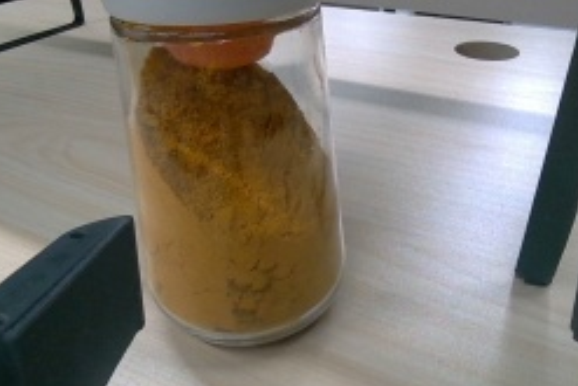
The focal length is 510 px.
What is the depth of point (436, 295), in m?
0.172
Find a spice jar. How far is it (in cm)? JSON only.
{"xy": [214, 8], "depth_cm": 10.7}
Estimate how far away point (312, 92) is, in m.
0.131
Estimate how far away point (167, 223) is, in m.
0.135
